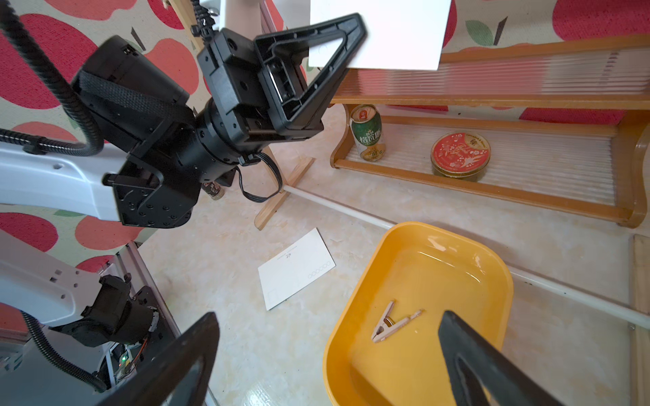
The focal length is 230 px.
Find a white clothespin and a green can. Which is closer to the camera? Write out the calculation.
White clothespin: at (387, 327), depth ≈ 32.5 cm
Green can: at (366, 119), depth ≈ 46.0 cm
Depths: 32.5 < 46.0
Closer to the camera: white clothespin
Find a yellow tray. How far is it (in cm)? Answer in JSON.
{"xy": [430, 269], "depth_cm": 35.9}
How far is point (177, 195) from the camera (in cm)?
20.7
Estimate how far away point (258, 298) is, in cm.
42.9
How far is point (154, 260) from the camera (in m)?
0.592
